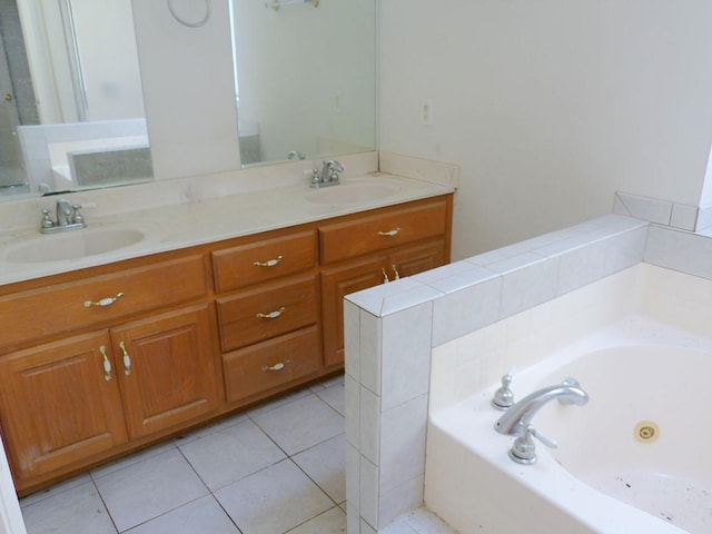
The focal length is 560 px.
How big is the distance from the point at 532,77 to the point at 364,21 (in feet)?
3.23

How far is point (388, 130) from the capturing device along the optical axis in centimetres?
277

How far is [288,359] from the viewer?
2244 millimetres

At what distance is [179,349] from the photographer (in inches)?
76.9

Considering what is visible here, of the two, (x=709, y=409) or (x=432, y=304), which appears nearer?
(x=432, y=304)

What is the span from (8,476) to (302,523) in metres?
1.06

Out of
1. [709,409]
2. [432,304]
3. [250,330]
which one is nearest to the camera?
[432,304]

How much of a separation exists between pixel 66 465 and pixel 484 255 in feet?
4.90

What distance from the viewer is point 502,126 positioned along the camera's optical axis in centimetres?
224

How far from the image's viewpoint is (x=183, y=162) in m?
2.31

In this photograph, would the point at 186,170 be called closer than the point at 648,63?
No

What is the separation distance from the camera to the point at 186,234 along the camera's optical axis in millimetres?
1923

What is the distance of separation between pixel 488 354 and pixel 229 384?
107cm

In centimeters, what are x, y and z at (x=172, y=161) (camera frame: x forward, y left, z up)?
(228, 74, 43)

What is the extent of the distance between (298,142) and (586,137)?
1.29m

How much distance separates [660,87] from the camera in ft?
5.72

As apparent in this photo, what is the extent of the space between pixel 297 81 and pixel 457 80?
0.76m

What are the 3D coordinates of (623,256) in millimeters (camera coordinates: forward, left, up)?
(1828, -872, 34)

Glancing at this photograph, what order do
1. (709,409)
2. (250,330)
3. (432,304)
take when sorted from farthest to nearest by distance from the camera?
(250,330) → (709,409) → (432,304)

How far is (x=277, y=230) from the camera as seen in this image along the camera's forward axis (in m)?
2.06

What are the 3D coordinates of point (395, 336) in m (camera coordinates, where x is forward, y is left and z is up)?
(1.24, -0.09, -0.15)

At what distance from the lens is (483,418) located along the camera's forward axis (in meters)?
1.37

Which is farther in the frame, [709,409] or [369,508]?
[709,409]
